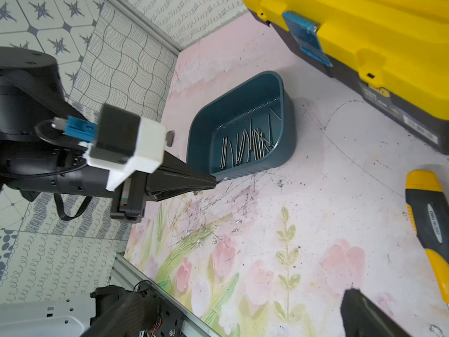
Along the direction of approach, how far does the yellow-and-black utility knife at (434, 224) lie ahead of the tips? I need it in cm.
approx. 12.3 centimeters

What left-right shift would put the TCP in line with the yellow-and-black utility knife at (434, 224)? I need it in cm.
right by 20.2 centimeters

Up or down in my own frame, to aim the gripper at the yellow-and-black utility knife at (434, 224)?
down

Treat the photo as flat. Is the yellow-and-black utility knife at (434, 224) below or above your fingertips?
above

